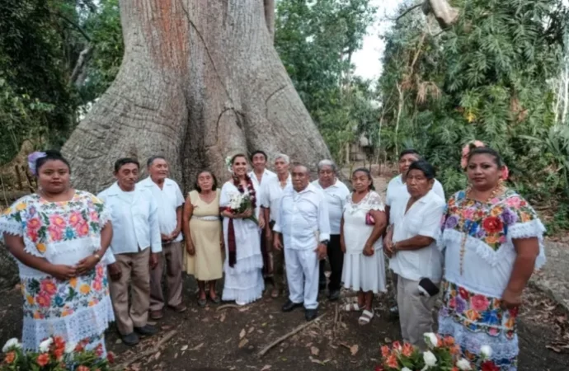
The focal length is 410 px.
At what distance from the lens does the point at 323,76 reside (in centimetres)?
1273

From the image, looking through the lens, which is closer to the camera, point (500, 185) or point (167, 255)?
point (500, 185)

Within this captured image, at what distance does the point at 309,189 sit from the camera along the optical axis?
406 cm

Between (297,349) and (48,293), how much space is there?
80.5 inches

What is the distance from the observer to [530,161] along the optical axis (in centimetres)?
798

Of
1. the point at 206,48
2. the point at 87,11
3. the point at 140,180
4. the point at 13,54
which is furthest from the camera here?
the point at 87,11

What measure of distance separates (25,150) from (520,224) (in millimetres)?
13903

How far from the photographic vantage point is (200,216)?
4316 millimetres

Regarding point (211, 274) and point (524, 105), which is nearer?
point (211, 274)

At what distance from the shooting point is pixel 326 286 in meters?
4.76

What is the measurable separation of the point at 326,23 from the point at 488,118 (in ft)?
22.0

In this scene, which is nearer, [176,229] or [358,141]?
[176,229]

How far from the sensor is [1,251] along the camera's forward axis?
4.79m

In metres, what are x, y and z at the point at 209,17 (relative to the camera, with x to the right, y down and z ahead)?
(-1.03, -2.31, 5.70)

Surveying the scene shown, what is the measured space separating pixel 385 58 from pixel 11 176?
13.2 meters

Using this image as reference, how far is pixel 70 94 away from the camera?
9633 mm

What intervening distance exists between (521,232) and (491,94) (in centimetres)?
608

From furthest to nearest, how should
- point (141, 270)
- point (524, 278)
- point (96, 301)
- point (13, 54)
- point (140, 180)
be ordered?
point (13, 54) → point (140, 180) → point (141, 270) → point (96, 301) → point (524, 278)

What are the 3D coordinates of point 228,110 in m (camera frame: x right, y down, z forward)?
(-0.75, -0.99, 5.50)

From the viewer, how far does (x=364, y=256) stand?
12.6ft

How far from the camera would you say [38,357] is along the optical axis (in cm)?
229

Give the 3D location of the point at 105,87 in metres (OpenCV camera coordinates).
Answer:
(-4.54, -2.47, 10.48)

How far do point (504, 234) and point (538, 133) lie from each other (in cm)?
647
